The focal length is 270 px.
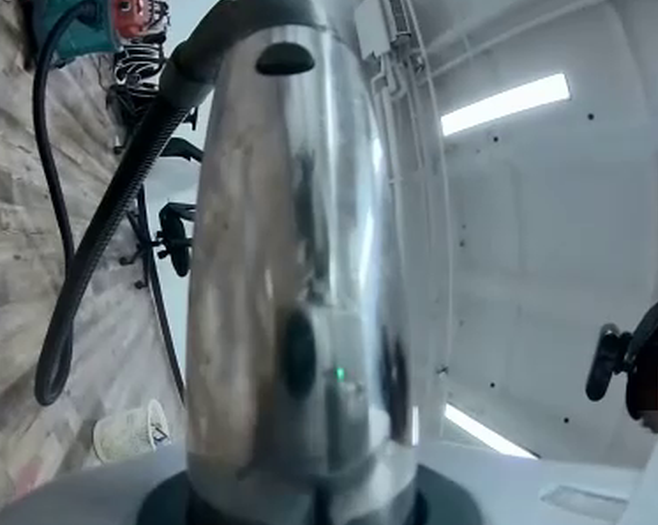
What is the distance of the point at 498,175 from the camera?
286.9 centimetres

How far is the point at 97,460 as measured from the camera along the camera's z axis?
60.9 cm

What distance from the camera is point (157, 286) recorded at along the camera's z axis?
2.419m

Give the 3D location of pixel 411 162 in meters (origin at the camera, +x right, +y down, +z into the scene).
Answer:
(1.111, -1.330, 3.478)

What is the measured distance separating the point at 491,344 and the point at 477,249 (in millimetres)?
1257

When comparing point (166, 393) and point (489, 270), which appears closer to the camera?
point (166, 393)

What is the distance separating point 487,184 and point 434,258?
1121mm

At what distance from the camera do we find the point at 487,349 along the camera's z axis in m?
3.263

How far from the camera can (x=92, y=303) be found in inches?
38.30

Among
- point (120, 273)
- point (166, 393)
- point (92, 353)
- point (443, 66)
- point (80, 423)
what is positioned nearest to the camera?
point (80, 423)

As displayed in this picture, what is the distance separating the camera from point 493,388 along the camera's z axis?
315.2cm

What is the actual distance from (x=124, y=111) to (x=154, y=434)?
8.224ft

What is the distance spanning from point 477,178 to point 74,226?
379.5cm

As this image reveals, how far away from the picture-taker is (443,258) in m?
3.336

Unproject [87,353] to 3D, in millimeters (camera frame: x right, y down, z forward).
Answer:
(-1006, 364, 808)

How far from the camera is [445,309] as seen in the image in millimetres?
3374

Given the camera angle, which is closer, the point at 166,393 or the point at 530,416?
the point at 166,393

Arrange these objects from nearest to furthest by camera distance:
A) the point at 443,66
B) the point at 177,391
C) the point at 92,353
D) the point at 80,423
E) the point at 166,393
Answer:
1. the point at 80,423
2. the point at 92,353
3. the point at 166,393
4. the point at 177,391
5. the point at 443,66

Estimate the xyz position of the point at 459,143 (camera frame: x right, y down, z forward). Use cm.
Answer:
(165.7, -151.2, 316.6)

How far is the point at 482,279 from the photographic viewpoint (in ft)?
10.805

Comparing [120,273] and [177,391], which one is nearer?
[120,273]

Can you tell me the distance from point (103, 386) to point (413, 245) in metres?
3.682

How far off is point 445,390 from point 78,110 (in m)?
4.133
